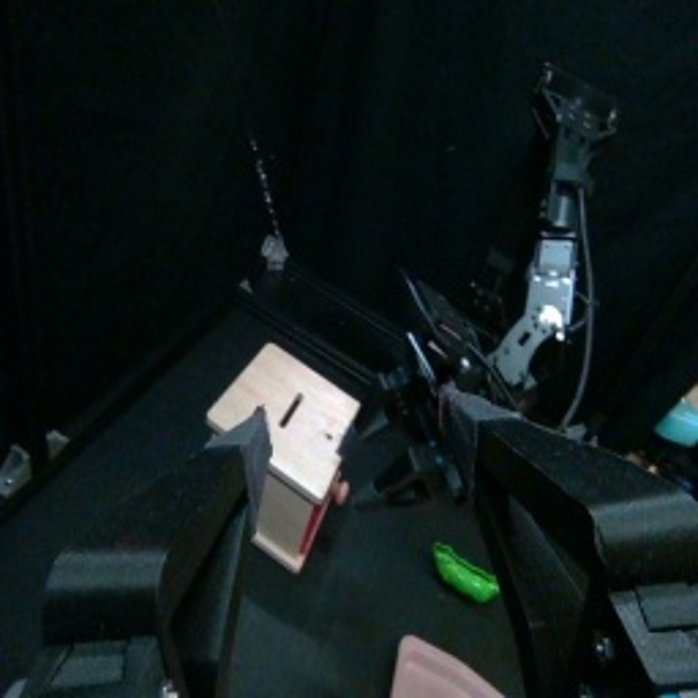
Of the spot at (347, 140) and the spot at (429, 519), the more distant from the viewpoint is the spot at (347, 140).
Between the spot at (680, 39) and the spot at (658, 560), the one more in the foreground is the spot at (658, 560).
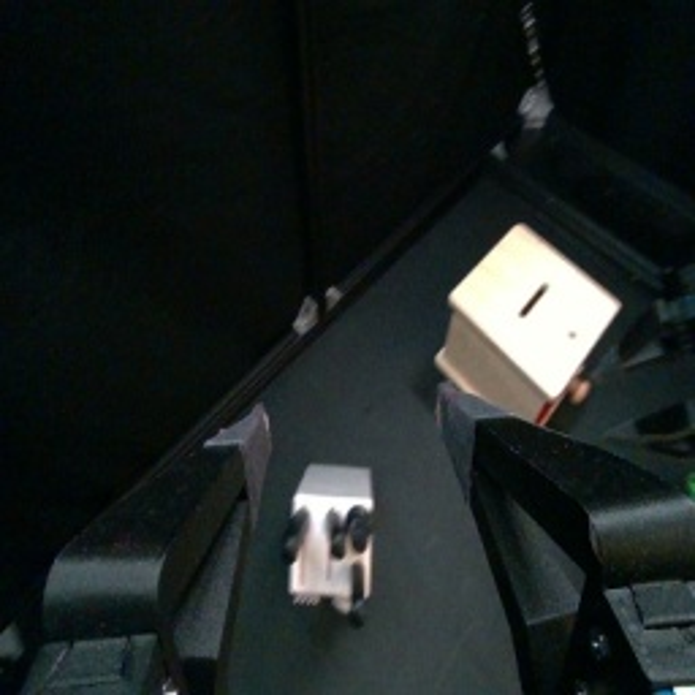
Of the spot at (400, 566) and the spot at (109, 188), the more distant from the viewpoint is the spot at (400, 566).
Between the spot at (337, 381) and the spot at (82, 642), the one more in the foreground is the spot at (82, 642).
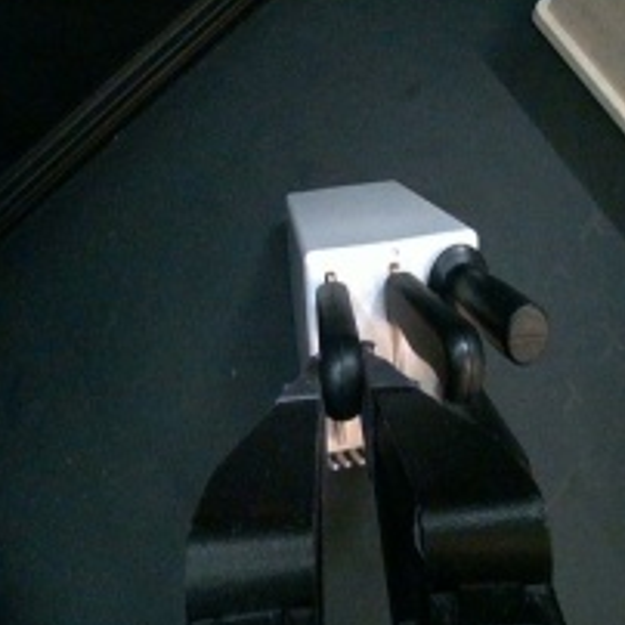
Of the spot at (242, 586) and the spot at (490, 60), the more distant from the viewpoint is the spot at (490, 60).
